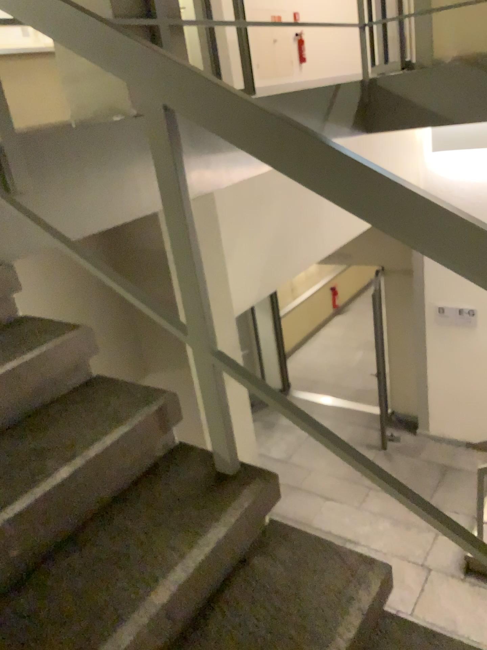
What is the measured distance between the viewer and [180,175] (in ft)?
3.71

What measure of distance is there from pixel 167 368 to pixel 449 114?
239 cm

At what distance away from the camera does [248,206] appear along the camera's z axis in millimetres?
3217

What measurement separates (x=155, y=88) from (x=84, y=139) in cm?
94

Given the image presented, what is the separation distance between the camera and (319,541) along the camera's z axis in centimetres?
133

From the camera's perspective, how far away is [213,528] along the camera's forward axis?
3.86 feet

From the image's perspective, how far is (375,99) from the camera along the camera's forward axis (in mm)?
3703

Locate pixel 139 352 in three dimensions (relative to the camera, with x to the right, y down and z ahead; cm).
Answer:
(-49, 17, 258)

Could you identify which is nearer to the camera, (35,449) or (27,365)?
(35,449)

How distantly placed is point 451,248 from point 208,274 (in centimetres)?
183

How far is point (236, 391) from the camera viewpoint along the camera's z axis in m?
1.27

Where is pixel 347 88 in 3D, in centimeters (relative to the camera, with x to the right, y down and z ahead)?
(67, -146, 347)

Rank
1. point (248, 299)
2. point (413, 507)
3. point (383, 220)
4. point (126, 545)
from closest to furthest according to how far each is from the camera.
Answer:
point (383, 220)
point (413, 507)
point (126, 545)
point (248, 299)

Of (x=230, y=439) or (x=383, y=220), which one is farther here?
(x=230, y=439)

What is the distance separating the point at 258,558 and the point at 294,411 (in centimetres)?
38

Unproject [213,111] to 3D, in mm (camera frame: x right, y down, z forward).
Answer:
(-51, -360, 953)

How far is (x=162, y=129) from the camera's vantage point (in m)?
1.11

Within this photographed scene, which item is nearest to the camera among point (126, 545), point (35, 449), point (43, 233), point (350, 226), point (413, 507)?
point (413, 507)

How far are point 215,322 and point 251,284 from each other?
0.61m

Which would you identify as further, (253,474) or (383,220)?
(253,474)

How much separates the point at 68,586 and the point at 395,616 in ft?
2.47

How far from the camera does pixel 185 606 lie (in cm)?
111

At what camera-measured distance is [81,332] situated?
1572 millimetres
